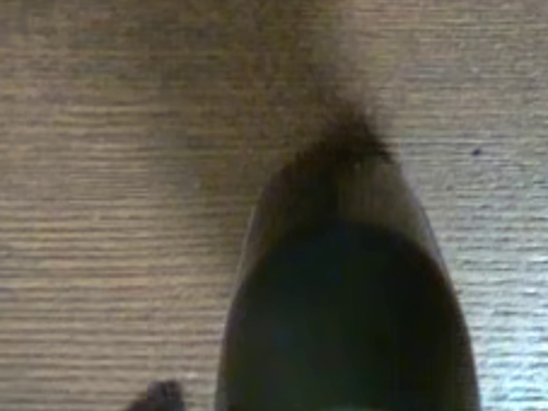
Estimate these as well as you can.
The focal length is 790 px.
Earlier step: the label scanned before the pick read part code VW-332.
quick check: pixel column 230, row 139 or the point @ column 341, row 308 closer to cam?
the point @ column 341, row 308

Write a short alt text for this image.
A blurry, dark object with a rounded end seen close up against a brown, streaked wood-like surface.

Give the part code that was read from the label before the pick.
VW-332

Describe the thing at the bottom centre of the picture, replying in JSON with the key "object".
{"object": "dark, blurry shape with a rounded top"}

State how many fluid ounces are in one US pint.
One US pint contains 16 US fluid ounces.

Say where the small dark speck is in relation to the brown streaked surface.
On the surface

